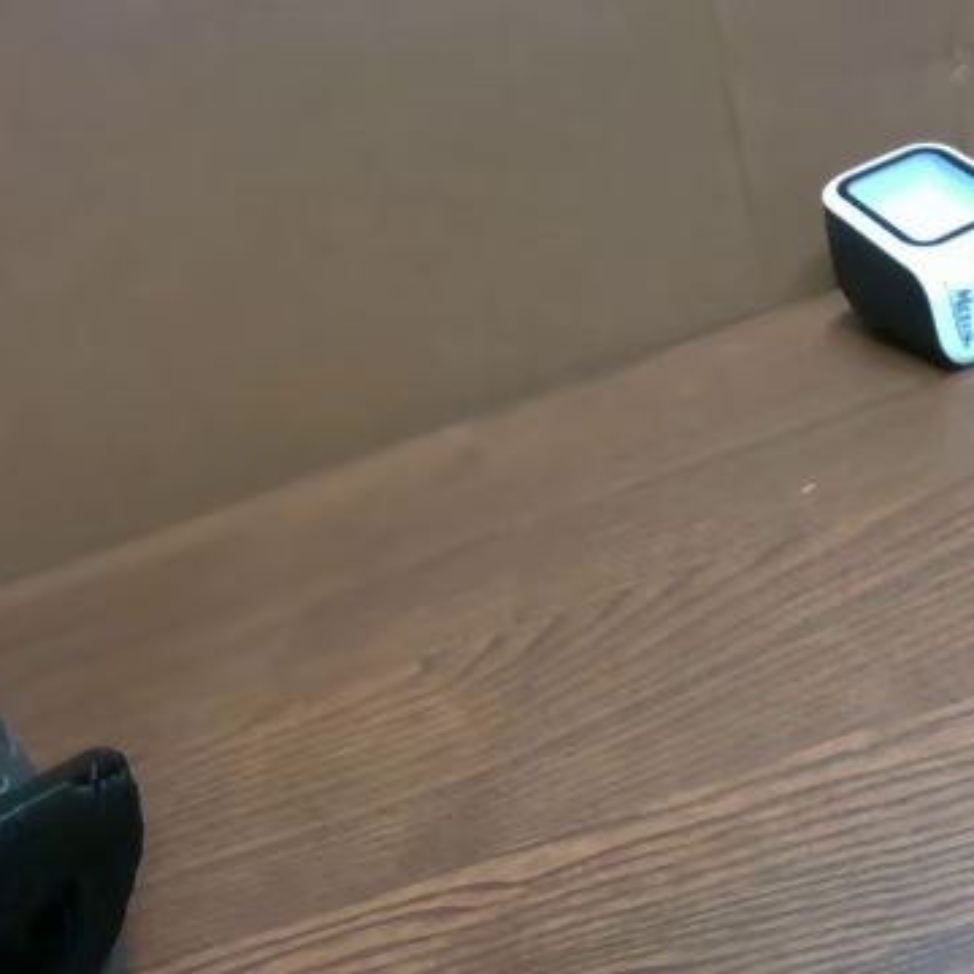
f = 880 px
From the end effector fingertips to the white barcode scanner it is 44cm.
